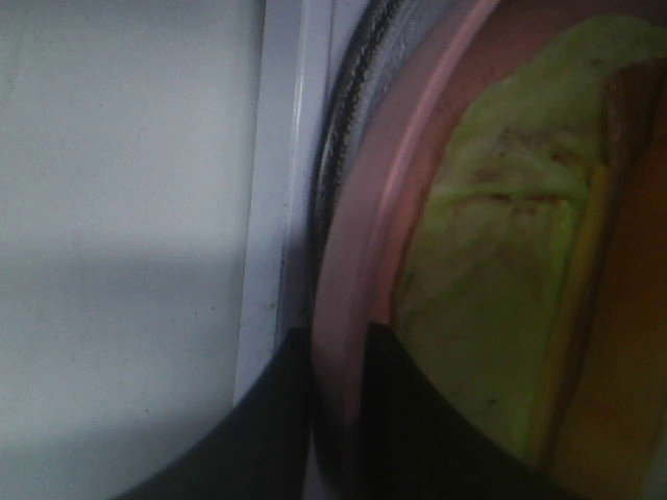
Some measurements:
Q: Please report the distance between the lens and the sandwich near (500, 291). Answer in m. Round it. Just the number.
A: 0.13
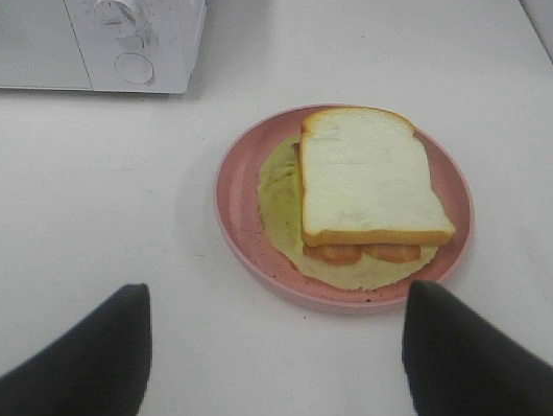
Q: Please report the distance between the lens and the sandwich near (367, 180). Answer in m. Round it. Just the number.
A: 0.40
